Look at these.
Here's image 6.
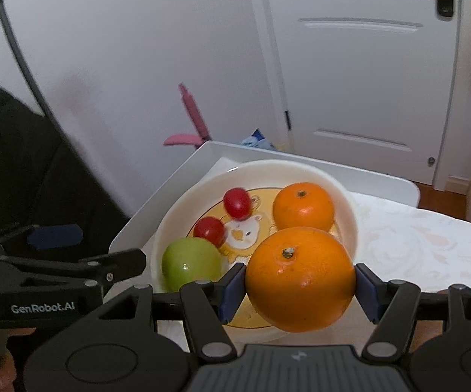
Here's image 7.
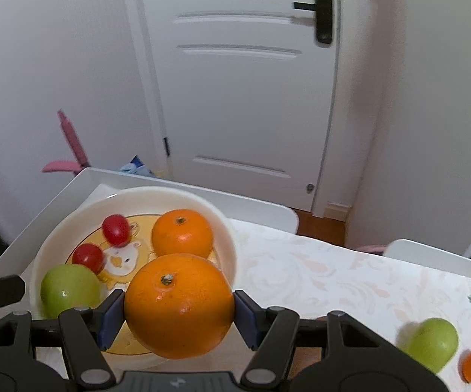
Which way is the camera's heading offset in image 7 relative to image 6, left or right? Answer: right
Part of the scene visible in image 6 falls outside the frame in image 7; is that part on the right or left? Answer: left
